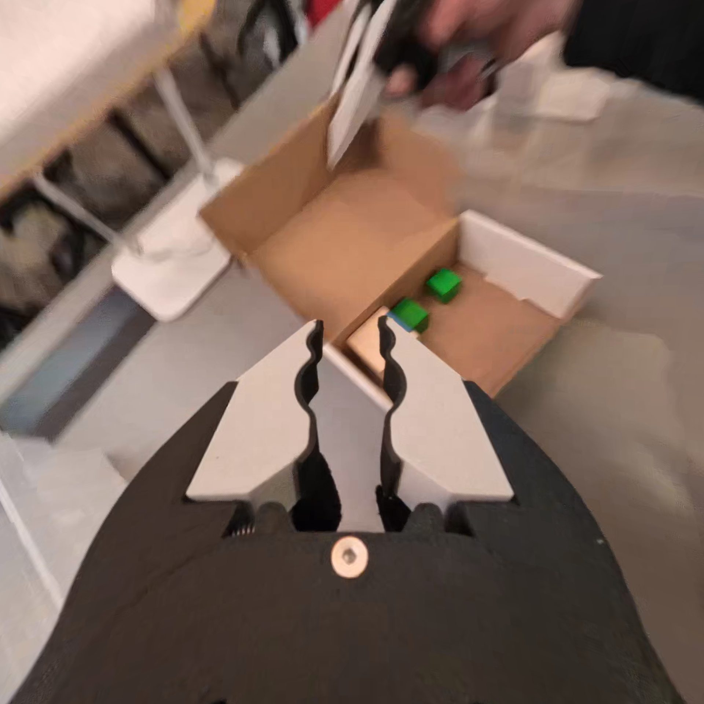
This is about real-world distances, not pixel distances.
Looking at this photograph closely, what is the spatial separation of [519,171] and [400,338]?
29.9 cm

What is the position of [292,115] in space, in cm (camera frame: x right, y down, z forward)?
(-8.9, -35.2, 44.0)

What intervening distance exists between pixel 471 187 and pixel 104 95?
32.9 centimetres

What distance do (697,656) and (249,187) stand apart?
38.6 centimetres

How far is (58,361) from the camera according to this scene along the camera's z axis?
1.166 feet

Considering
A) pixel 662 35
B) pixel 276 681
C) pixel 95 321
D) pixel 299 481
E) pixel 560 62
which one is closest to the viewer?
pixel 276 681

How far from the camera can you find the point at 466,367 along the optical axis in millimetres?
236

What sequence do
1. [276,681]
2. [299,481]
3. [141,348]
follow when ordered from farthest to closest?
[141,348] → [299,481] → [276,681]

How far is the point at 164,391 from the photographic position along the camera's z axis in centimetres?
30.1

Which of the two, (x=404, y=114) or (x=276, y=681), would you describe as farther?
(x=404, y=114)

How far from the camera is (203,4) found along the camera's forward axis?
0.251m

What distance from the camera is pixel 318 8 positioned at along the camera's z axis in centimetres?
196.0

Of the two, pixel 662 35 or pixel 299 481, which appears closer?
pixel 299 481

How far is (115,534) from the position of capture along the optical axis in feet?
0.184

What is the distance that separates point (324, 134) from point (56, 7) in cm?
21.0

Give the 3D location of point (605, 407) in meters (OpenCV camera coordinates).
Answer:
(0.177, 0.039, 0.207)

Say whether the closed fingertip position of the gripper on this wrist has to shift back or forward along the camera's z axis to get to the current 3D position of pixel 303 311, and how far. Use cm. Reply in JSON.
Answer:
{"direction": "forward", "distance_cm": 7.6}

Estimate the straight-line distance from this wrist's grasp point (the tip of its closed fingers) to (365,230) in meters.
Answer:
0.121

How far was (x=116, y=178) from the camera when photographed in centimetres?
204.6

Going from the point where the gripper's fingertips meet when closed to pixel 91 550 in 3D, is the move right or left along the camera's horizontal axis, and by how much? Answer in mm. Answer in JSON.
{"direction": "left", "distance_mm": 47}

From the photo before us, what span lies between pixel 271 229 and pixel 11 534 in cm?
37.7

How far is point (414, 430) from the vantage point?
7.7cm

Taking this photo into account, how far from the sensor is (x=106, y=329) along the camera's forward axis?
356 millimetres

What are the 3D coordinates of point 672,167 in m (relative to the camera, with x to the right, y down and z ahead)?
(0.284, -0.163, 0.262)

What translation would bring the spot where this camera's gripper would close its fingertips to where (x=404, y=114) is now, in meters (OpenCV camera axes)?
(0.042, -0.175, 0.085)

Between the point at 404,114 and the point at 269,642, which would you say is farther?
the point at 404,114

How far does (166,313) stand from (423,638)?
0.380 meters
